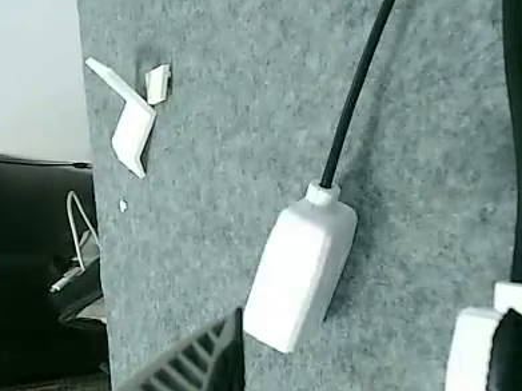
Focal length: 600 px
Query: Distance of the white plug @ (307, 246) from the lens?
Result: ~7.7 in
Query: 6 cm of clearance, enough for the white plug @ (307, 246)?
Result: Yes
